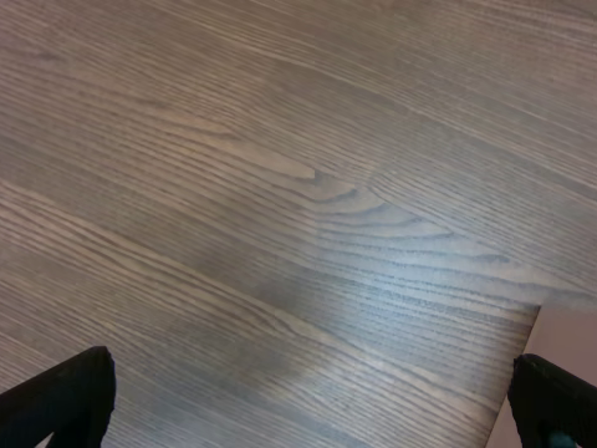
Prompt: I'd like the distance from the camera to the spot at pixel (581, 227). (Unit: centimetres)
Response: 35.1

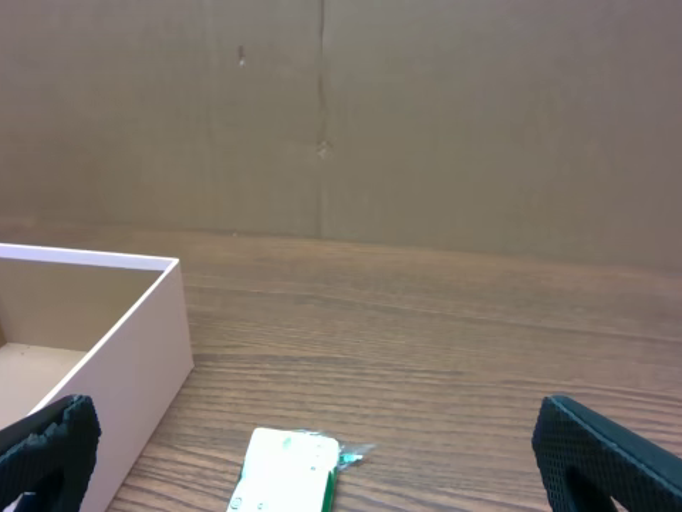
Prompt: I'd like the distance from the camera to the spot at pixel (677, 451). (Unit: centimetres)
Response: 34.0

